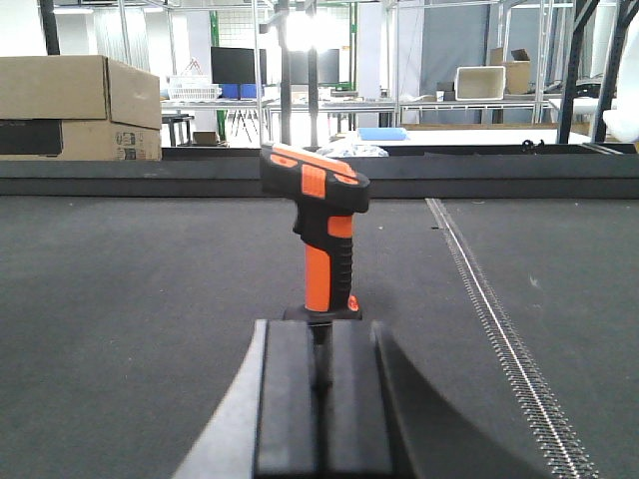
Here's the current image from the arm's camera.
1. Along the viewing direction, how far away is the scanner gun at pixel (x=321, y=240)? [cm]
44.4 centimetres, roughly.
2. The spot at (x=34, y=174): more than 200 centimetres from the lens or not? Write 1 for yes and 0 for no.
0
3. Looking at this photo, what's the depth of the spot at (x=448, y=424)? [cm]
Estimated at 8.2 centimetres.
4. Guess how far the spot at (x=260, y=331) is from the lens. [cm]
Somewhere near 11.1 centimetres.
